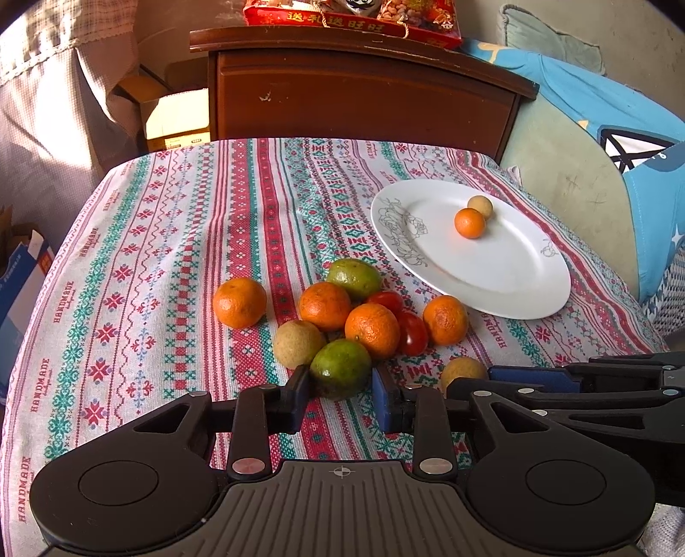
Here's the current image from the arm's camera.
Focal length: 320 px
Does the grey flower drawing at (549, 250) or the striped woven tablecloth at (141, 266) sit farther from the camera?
The grey flower drawing, by depth.
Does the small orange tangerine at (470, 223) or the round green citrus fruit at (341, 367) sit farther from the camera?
The small orange tangerine, by depth.
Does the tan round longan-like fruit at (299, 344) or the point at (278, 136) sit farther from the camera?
The point at (278, 136), by depth.
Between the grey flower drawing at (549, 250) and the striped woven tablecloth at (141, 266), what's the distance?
37.9 centimeters
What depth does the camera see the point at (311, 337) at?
16.8 centimeters from the camera.
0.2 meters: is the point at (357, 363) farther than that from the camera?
No.
